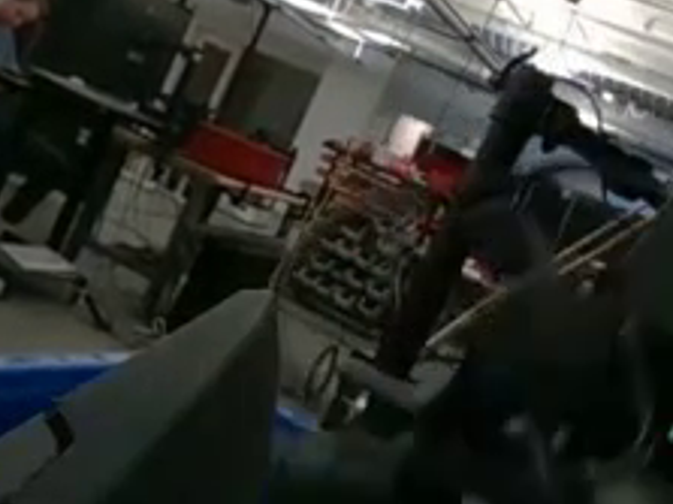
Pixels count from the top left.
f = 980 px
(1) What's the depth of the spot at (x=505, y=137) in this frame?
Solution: 104cm.
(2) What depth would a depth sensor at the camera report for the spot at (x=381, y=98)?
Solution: 482cm.
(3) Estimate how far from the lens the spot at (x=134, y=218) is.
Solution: 384cm.
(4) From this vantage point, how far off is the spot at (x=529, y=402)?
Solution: 37cm.
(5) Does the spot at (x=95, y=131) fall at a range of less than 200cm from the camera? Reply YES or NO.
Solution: NO.
